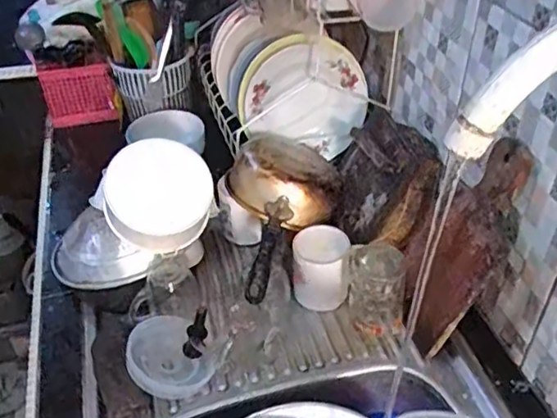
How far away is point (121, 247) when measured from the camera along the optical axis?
85.8 cm

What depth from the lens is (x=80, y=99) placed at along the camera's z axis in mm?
1312

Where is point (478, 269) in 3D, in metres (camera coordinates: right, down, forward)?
(0.243, 0.073, 0.703)

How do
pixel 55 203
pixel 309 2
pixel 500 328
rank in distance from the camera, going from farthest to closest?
1. pixel 55 203
2. pixel 309 2
3. pixel 500 328

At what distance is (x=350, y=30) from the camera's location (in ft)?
3.58

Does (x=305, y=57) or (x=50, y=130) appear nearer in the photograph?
(x=305, y=57)

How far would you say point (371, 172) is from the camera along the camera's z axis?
35.19 inches

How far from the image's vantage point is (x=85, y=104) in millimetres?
1329

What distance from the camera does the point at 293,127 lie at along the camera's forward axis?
3.303ft

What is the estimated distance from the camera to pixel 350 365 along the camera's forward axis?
2.566 ft

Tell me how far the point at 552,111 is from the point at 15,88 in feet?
4.00

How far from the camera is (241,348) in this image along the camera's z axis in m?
0.75

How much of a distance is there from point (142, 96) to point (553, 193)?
0.82 meters

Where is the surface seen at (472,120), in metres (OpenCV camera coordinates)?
(0.106, -0.048, 0.315)

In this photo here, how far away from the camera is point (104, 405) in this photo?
72.1cm

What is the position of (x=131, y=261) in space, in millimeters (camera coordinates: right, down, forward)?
(-215, 76, 844)

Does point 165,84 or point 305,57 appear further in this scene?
point 165,84

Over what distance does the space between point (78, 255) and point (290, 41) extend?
47.9 centimetres

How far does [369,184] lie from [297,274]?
181 mm

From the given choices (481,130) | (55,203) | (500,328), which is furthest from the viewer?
(55,203)

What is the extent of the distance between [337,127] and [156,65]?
39.2 centimetres

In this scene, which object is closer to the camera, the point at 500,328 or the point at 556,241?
the point at 556,241

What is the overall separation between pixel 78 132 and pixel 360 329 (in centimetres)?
86.3
